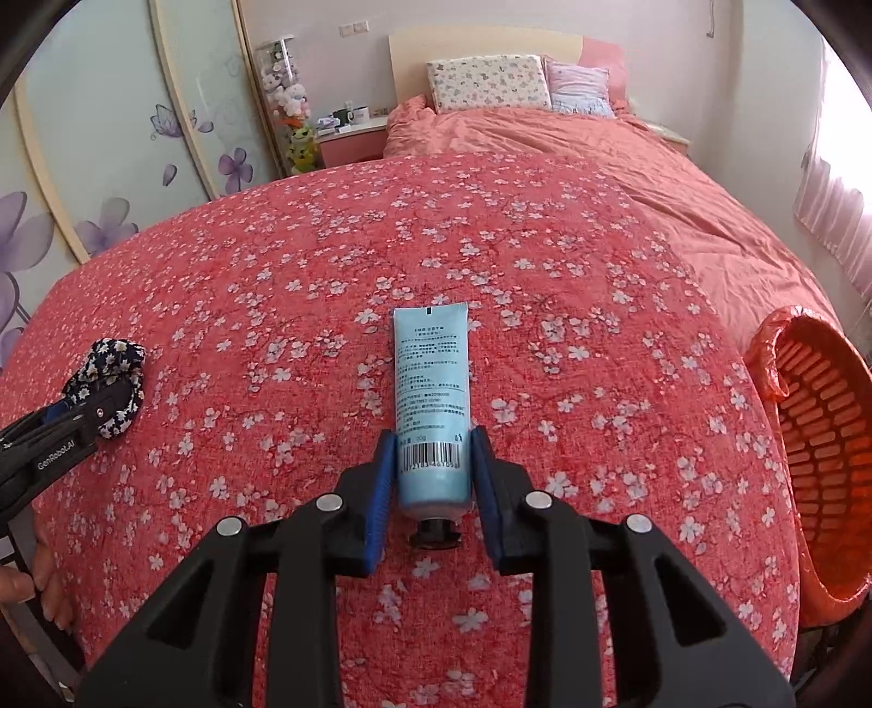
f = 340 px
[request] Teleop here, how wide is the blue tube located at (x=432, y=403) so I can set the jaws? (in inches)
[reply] around 1.0 in
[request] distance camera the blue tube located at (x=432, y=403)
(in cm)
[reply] around 11.8 cm
